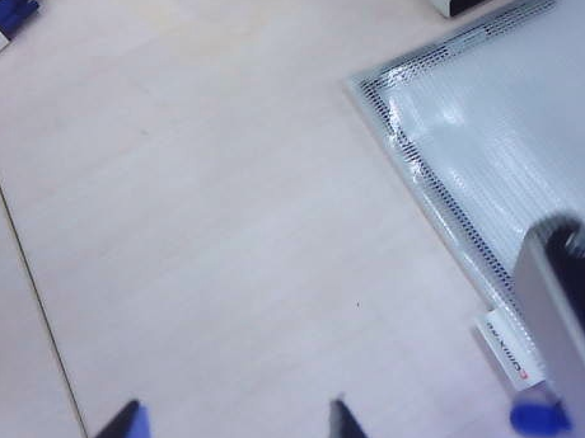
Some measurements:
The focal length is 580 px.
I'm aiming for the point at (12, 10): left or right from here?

Left

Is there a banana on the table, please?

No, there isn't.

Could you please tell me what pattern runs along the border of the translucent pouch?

A dark dotted or mesh-like pattern

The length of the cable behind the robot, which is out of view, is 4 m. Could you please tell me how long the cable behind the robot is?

4 m

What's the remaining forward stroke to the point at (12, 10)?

388 millimetres

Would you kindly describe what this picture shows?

A pale wooden-looking surface is seen from above, with a translucent pouch bearing a white tag on the right, a blurry grey and black object over it, and a few partly visible dark and blue items at the edges.

